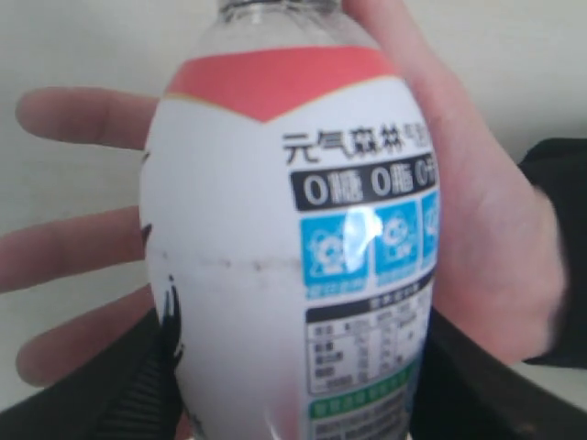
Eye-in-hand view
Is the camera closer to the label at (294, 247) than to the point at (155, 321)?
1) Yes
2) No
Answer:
1
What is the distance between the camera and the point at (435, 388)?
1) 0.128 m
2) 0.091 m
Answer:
2
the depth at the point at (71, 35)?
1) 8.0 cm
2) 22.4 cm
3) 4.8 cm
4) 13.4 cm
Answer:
2
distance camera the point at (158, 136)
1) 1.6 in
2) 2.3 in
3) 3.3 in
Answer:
3
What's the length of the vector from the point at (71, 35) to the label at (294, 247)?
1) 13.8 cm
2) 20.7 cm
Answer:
2
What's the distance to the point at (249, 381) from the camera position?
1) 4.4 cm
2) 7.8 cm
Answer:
2
